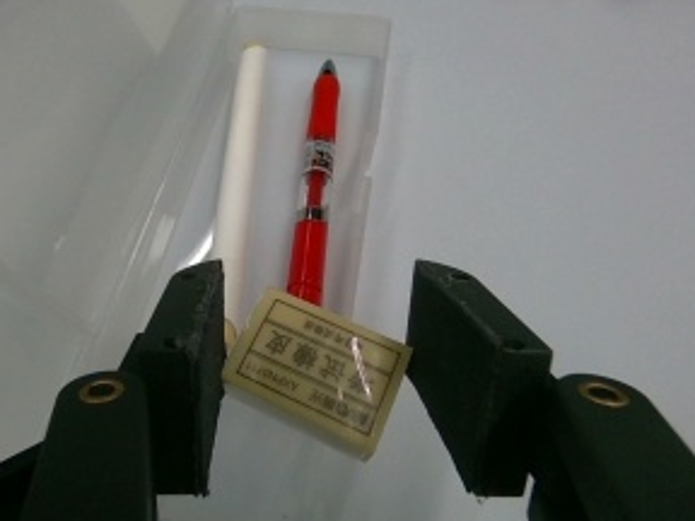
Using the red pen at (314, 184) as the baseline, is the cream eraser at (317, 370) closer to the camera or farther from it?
Closer

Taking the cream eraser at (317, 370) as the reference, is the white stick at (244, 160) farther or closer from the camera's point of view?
Farther

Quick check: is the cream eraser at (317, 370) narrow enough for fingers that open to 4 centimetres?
Yes

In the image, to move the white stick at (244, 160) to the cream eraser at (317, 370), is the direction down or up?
Down

